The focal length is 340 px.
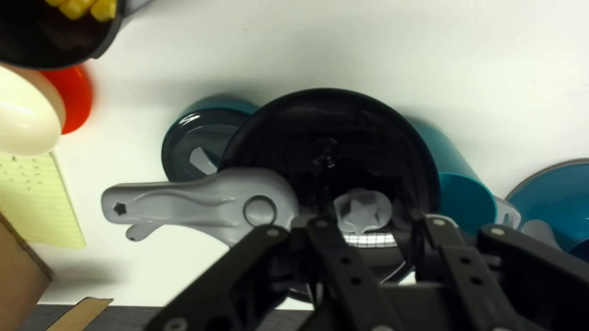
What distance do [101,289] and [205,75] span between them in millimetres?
361

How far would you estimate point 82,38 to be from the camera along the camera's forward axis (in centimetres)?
23.5

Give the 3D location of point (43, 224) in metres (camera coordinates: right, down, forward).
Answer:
(-0.279, 0.064, 0.372)

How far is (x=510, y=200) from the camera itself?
0.350 metres

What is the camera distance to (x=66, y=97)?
273mm

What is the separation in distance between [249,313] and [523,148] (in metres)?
0.326

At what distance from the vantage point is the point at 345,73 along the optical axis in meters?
0.277

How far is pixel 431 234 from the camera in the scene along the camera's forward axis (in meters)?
0.118

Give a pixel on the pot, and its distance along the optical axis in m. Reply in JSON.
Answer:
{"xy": [50, 43], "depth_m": 0.232}

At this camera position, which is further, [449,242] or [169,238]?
[169,238]

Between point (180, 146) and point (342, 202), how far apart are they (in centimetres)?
16.6

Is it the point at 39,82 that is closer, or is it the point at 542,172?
the point at 39,82

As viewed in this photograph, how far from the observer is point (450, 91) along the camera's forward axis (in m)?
0.287

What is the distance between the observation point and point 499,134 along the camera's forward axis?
1.029ft

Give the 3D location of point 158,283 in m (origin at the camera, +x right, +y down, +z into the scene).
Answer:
(-0.186, 0.158, 0.455)

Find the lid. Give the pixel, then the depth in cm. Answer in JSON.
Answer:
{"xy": [331, 124], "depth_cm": 18.1}

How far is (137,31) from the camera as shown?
25.5cm

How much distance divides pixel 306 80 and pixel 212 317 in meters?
0.227
